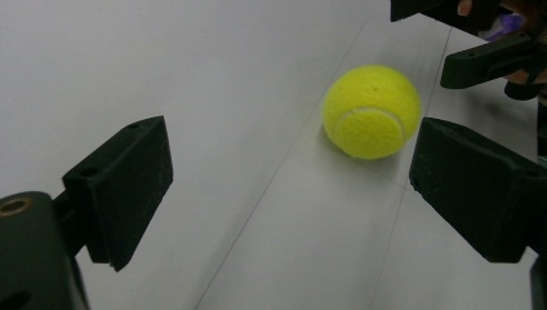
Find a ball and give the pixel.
(372,111)
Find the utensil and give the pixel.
I don't see any utensil in this image.
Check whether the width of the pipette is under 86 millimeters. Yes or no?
I'd need a view that shows the pipette, and this one doesn't.
